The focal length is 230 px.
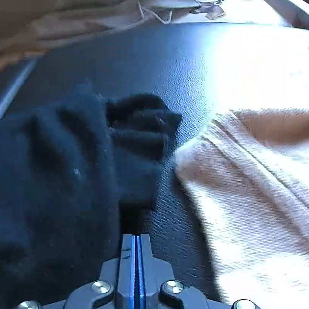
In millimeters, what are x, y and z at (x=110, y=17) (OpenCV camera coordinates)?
(-124, -435, 625)

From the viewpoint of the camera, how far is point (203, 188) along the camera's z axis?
0.147 meters

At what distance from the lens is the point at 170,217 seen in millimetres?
148

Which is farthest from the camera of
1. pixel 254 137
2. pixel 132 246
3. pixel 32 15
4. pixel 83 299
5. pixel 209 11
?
pixel 32 15

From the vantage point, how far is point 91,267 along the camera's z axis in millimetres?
119

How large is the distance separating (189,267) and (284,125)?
11.4cm

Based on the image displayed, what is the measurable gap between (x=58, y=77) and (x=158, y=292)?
313mm

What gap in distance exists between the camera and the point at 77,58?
0.329 meters

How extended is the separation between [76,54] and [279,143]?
0.328 meters

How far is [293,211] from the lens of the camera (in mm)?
116

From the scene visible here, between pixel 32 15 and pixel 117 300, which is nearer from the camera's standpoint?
pixel 117 300

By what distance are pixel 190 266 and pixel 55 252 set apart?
0.275 feet

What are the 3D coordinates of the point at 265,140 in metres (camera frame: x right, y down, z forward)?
(0.077, -0.011, 0.146)

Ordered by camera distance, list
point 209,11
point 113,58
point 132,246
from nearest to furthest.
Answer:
point 132,246
point 113,58
point 209,11

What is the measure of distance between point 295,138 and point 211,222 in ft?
0.272

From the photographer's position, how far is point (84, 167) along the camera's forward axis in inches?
5.59

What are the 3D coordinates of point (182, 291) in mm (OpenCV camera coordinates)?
(11, 48, 71)

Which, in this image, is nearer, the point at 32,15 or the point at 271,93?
the point at 271,93

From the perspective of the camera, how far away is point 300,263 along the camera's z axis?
0.323 ft

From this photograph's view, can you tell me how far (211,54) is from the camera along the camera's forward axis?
0.267 metres

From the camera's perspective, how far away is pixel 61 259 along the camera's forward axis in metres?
0.122

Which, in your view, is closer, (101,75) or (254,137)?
(254,137)

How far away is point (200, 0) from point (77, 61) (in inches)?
20.43
